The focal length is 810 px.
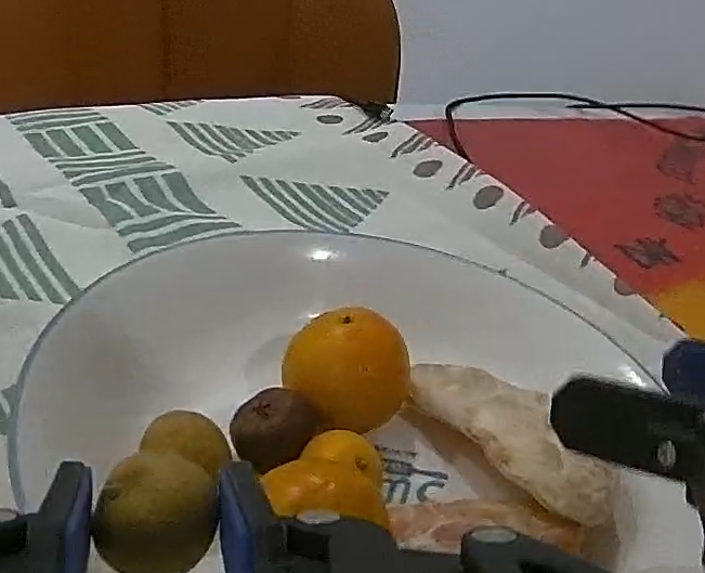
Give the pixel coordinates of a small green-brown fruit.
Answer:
(185, 440)

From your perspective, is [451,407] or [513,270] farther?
[513,270]

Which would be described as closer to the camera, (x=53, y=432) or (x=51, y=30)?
(x=53, y=432)

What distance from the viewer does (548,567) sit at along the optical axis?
0.306ft

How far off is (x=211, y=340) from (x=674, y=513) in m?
0.16

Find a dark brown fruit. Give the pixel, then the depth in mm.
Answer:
(272, 426), 228 mm

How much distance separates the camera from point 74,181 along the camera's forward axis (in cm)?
36.5

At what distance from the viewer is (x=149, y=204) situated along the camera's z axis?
0.36 meters

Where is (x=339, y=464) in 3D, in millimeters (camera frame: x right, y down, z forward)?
(-2, 45, 205)

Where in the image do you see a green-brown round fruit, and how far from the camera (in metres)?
(156, 518), 0.122 metres

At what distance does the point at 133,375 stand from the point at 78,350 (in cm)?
2.0

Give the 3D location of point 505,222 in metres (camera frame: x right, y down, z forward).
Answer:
(0.078, -0.032, 0.404)

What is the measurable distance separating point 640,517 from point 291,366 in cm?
12.1

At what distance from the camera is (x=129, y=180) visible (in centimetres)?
37.7

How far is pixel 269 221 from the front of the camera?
1.242ft

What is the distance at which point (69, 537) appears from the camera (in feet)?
0.34

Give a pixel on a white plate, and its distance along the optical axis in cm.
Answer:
(383,272), 29.7 cm

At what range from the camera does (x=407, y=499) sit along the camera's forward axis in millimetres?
243

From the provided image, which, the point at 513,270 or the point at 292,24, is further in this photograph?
the point at 292,24

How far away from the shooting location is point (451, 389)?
26.7 centimetres

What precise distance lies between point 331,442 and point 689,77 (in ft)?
2.72
